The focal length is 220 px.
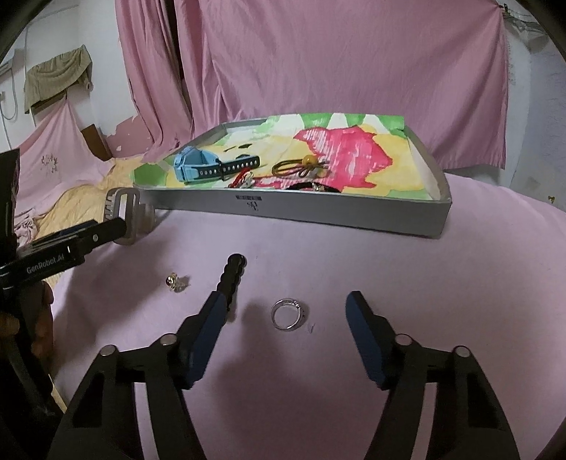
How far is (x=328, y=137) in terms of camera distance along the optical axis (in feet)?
1.070

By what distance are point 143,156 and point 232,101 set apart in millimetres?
1156

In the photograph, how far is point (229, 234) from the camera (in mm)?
192

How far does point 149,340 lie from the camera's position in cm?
12.2

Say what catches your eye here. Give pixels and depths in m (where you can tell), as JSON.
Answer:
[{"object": "bright painted paper", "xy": [355, 156], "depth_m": 0.279}, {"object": "silver ring", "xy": [287, 314]}, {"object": "brown hair tie", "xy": [298, 166]}, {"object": "black beaded bracelet", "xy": [232, 274]}, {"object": "pink cloth", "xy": [464, 283], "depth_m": 0.122}, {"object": "small gold earring", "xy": [175, 282], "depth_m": 0.151}]

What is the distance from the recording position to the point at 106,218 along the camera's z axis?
0.607 feet

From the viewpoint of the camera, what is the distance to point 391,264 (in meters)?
0.148

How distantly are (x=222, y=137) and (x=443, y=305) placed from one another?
1.430ft

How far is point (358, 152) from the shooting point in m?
0.288

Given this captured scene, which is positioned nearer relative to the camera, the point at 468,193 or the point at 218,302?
the point at 218,302

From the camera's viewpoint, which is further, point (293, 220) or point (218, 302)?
point (293, 220)

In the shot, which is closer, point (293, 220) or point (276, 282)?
point (276, 282)

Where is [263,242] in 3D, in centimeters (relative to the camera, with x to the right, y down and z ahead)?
(-1.6, 1.0, 18.0)

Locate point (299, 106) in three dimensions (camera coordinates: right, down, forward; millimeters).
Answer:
(72, -534, 857)

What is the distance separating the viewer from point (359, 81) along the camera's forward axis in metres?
0.735

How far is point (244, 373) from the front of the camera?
105 millimetres

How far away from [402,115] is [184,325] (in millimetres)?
1013

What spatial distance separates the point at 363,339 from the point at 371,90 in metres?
0.968
